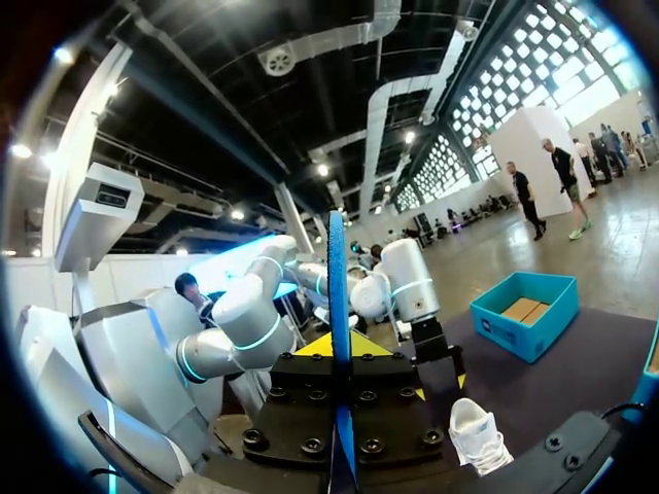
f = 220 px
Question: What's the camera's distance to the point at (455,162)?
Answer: It's 645.3 centimetres away.

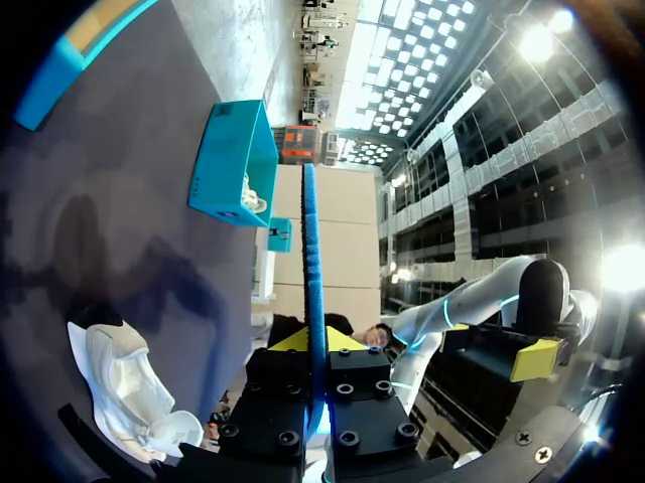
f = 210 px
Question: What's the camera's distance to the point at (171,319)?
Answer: It's 36.2 centimetres away.

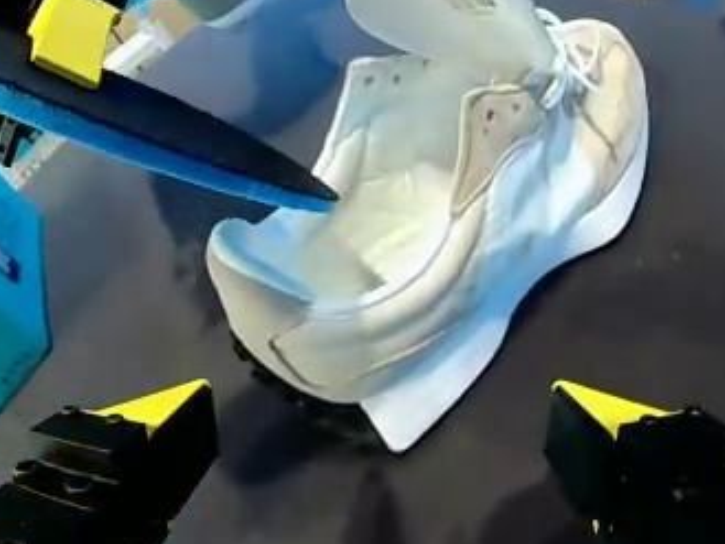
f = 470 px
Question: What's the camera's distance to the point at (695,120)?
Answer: It's 23.8 centimetres away.

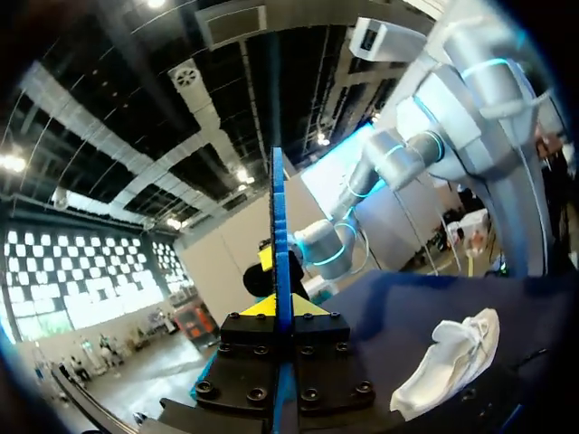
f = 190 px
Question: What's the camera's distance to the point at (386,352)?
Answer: It's 38.1 centimetres away.

